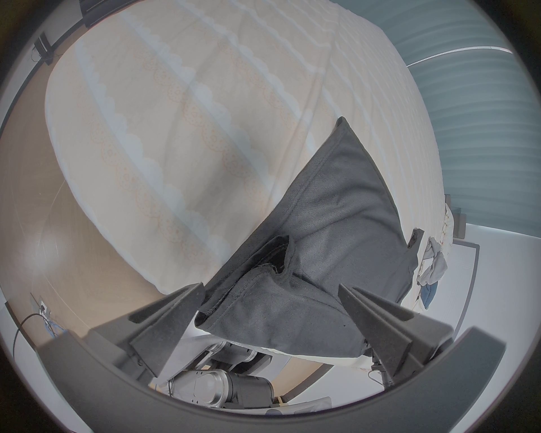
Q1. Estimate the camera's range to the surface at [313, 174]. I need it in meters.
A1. 0.154 m.

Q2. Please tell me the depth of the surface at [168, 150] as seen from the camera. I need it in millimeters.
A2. 99 mm.

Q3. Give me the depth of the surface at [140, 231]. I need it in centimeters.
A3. 9.8 cm.

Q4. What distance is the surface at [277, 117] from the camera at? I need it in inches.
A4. 5.2 in.

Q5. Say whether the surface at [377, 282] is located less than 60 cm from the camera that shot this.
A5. Yes.

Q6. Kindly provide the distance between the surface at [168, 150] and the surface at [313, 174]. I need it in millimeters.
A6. 143 mm.

